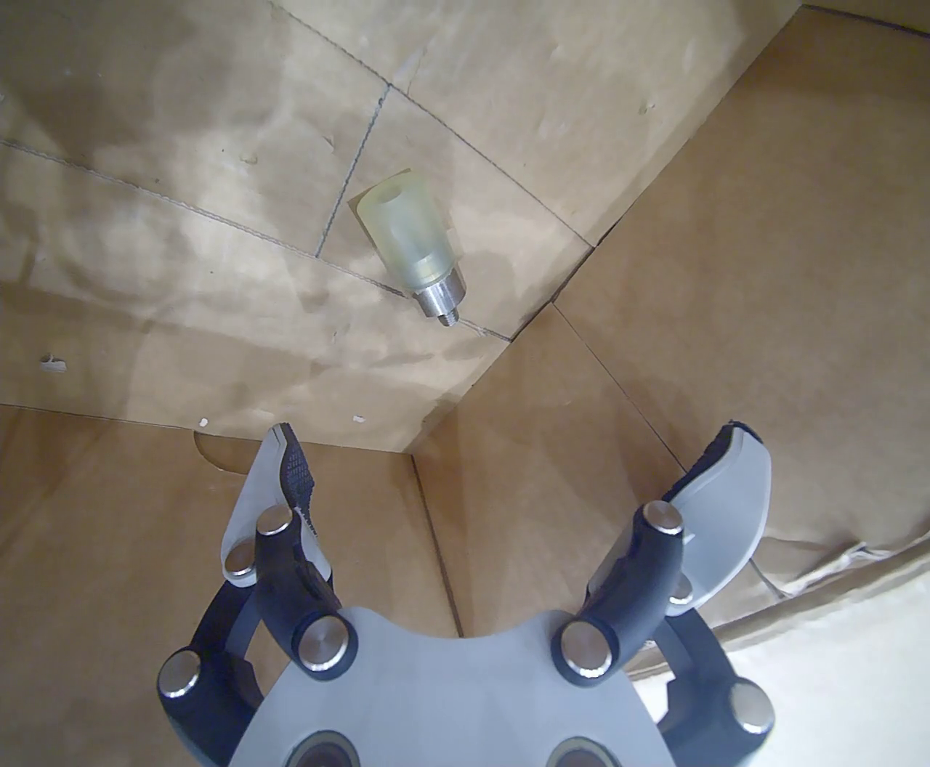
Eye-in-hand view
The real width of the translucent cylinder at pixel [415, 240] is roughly 1 inch.
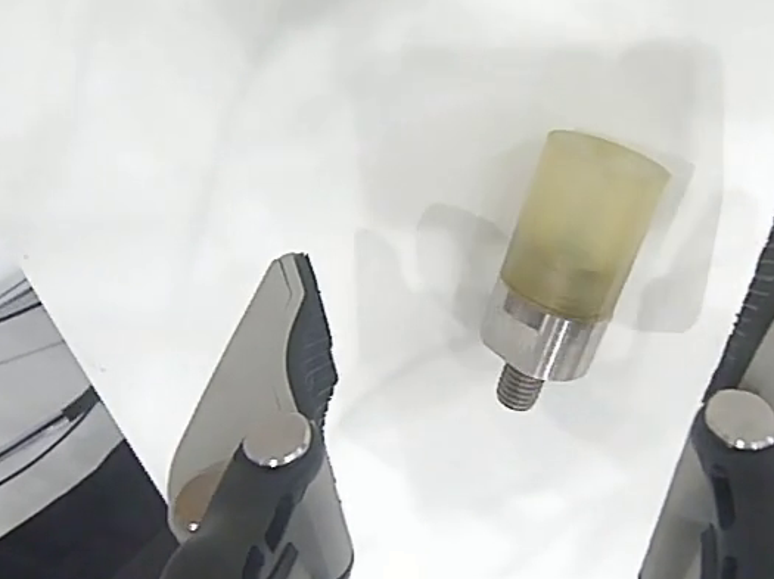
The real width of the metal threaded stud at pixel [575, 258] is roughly 1 inch.
